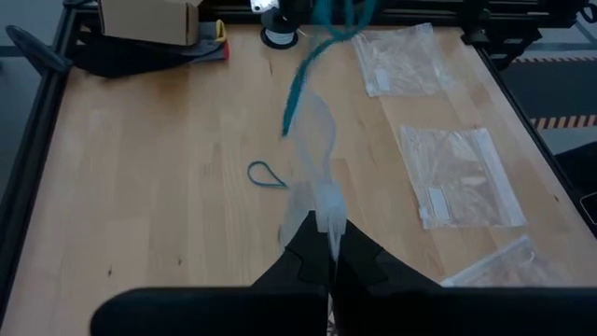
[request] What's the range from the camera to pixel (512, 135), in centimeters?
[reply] 49.6
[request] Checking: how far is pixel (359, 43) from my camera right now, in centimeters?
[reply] 55.8
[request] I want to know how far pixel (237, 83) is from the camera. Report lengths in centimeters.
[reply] 47.4
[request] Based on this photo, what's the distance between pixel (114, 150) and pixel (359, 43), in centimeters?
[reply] 44.3
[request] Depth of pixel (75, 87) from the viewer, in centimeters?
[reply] 42.8
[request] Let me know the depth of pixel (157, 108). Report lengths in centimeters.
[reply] 43.0
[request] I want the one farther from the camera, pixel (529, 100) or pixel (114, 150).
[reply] pixel (529, 100)
